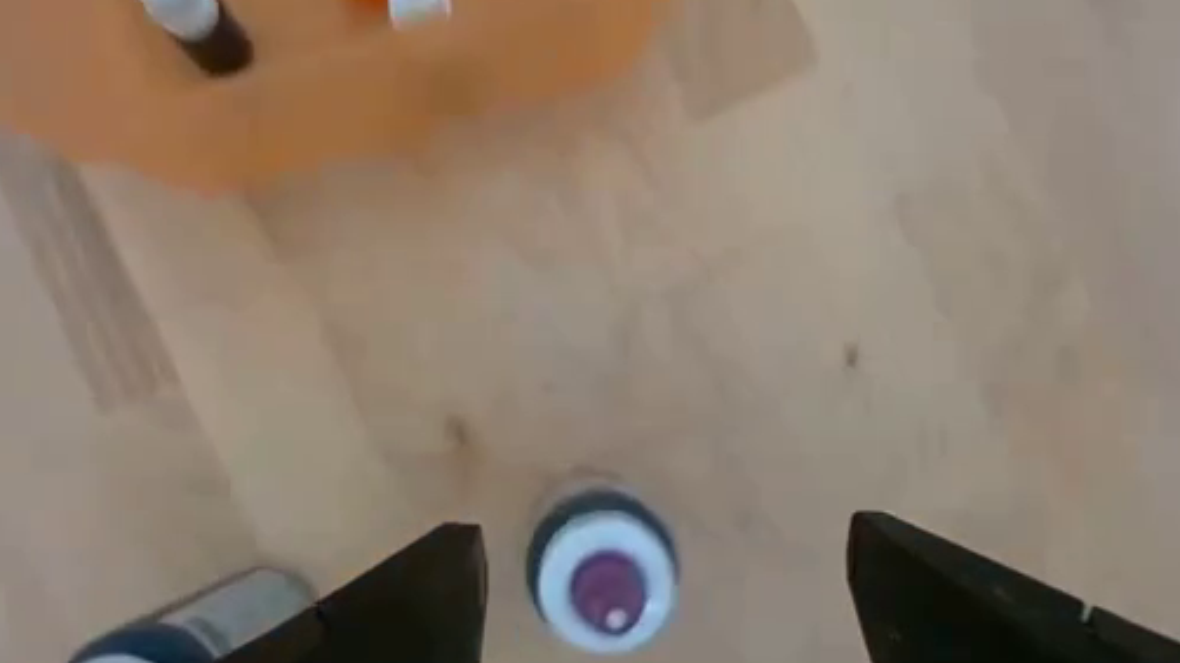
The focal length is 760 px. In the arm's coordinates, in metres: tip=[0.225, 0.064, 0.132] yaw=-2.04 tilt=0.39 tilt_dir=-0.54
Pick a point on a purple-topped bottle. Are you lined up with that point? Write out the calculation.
Purple-topped bottle: at (605, 574)
Going straight down, the gripper lands at: (620, 479)
Error right in the picture ≈ -0.008 m
Error up in the picture ≈ -0.012 m
Picture right, in the arm's axes = (cos(yaw), sin(yaw)) = (cos(-2.04), sin(-2.04)) = (-0.452, -0.892)
Picture up, in the arm's axes = (-sin(yaw), cos(yaw)) = (0.892, -0.452)
Move = error right * picture right + error up * picture up = -0.008 * (-0.452, -0.892) + (-0.012) * (0.892, -0.452) = (-0.007, 0.013) m
New position = tip + move = (0.225, 0.064) + (-0.007, 0.013) = (0.218, 0.077) m
Distance to move = sqrt((-0.007)^2 + 0.013^2) = 0.015 m
Lined up (within 0.02 m)? 0.015 < 0.02, so yes
